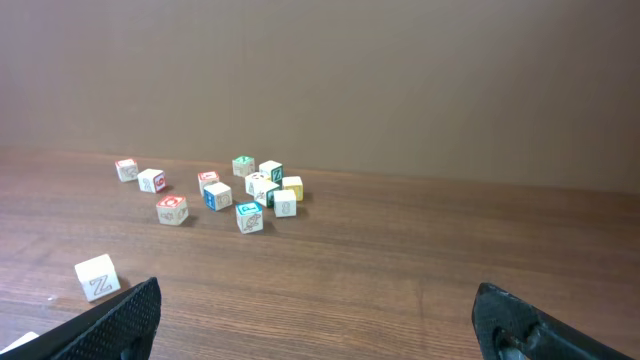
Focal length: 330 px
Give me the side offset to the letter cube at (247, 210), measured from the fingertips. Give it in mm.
94 mm left
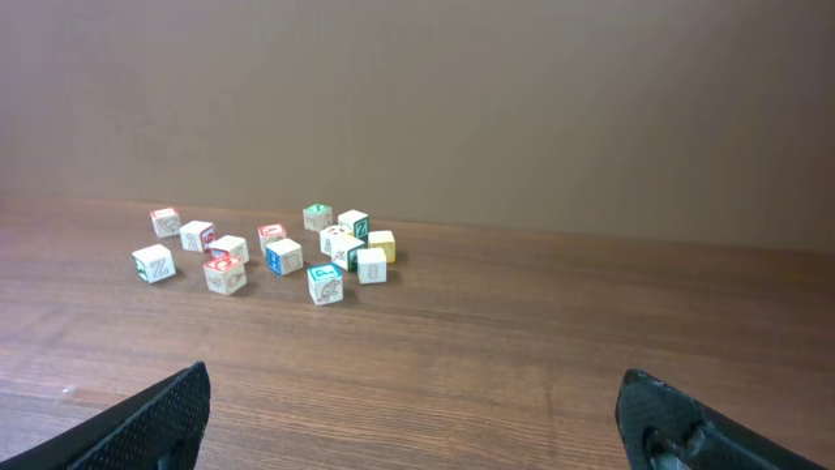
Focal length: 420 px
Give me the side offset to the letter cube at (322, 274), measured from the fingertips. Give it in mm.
95 mm left
